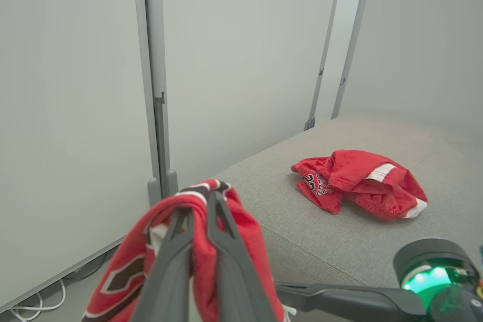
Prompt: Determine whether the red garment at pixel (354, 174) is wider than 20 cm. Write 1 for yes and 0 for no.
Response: 0

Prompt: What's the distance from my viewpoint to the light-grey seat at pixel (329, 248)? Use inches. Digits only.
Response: 16.6

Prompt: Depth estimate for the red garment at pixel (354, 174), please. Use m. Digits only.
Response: 0.443

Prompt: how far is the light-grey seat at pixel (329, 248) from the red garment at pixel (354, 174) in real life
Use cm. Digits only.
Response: 13.6

